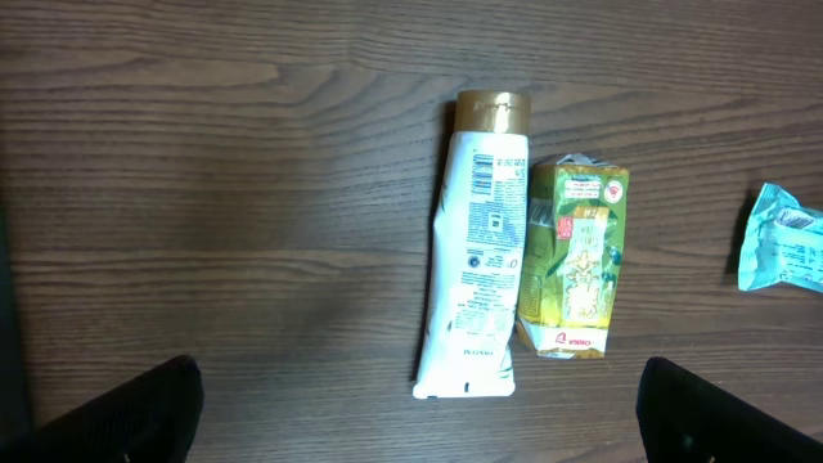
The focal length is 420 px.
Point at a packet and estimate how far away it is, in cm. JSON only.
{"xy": [781, 255], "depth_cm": 32.9}
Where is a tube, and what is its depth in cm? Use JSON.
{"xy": [464, 371], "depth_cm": 28.6}
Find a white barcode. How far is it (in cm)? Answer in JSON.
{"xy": [484, 160], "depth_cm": 25.8}
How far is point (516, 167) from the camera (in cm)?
26.0
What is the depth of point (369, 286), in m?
0.292
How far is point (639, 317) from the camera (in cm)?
32.9
